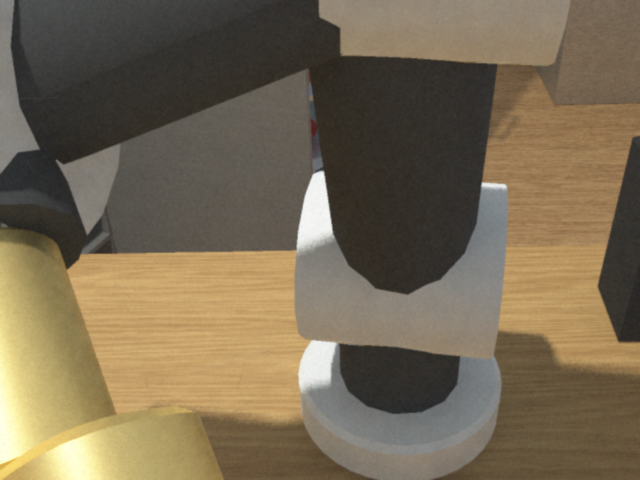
Operator: Depth-wise, the spot at x=82, y=477 or the spot at x=308, y=126: which comes first?
Robot: Should be the spot at x=82, y=477.
Operator: Which is nearest the camera out of the spot at x=198, y=102 and the spot at x=259, y=102?
Robot: The spot at x=198, y=102.
Operator: which is deeper the spot at x=475, y=335 or the spot at x=351, y=161
Robot: That's the spot at x=475, y=335.
Operator: Find the distance between the spot at x=620, y=318 and the camera.
Robot: About 22.6 inches.
Operator: How far would I have to move to get from the spot at x=351, y=161 to the spot at x=620, y=318 in a straight line?
Robot: It's about 13.0 inches.
Operator: Measure the spot at x=475, y=335 to the spot at x=308, y=126, straight line.
Robot: Close to 31.5 inches.
